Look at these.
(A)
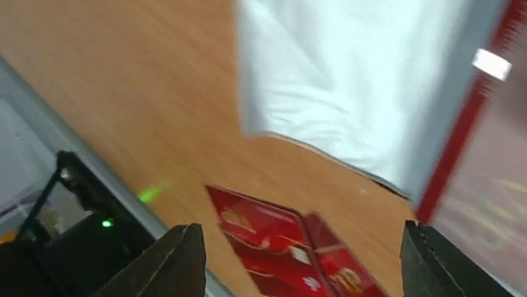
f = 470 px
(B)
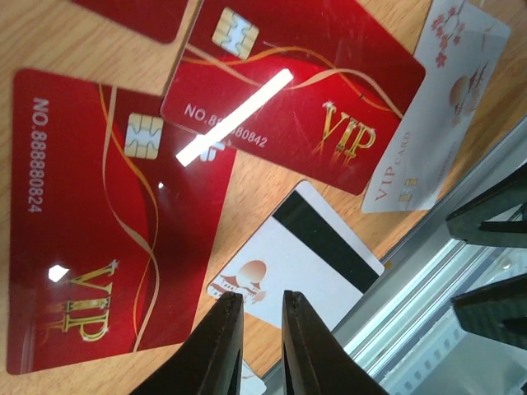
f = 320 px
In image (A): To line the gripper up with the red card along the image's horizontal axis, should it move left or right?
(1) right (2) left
(1)
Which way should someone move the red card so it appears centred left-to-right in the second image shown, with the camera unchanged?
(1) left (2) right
(2)
